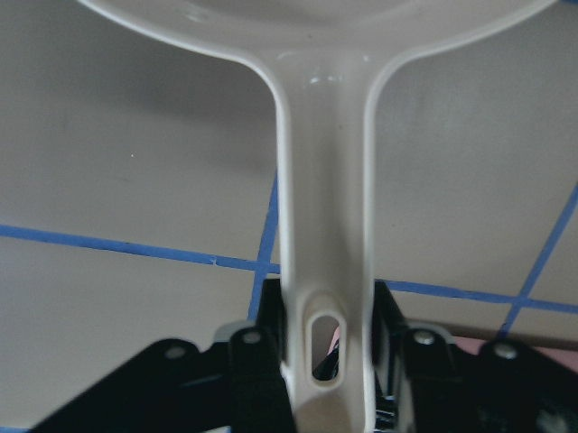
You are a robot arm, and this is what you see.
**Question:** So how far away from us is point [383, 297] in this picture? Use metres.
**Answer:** 0.140 m

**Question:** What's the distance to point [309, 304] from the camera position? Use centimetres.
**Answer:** 15.1 cm

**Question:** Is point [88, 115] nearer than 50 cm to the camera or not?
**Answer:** yes

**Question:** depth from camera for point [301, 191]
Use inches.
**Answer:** 6.0 in

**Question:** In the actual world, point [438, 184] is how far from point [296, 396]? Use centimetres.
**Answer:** 22.0 cm

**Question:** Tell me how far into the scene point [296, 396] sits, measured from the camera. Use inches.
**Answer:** 6.0 in

